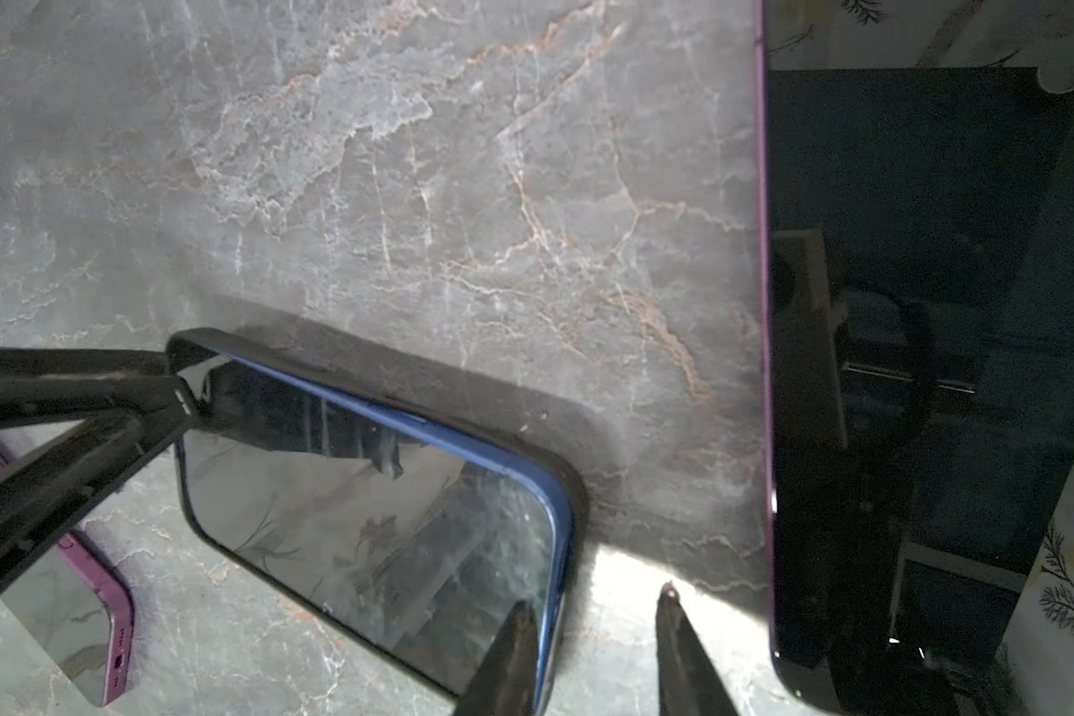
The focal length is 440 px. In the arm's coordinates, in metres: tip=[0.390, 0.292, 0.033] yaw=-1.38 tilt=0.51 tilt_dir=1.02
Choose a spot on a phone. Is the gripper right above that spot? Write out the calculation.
Phone: at (76, 581)
Spot straight below the gripper: (617, 577)
Gap right in the image ≈ -0.259 m
Gap up in the image ≈ -0.053 m
Image right, in the arm's axes = (cos(yaw), sin(yaw)) = (cos(-1.38), sin(-1.38)) = (0.190, -0.982)
Image up, in the arm's axes = (-sin(yaw), cos(yaw)) = (0.982, 0.190)
Move = gap right * image right + gap up * image up = -0.259 * (0.190, -0.982) + (-0.053) * (0.982, 0.190) = (-0.101, 0.244) m
New position = tip + move = (0.390, 0.292) + (-0.101, 0.244) = (0.289, 0.536) m
Distance to move = sqrt((-0.101)^2 + 0.244^2) = 0.264 m
Lined up (within 0.02 m)? 0.264 >= 0.02, so no
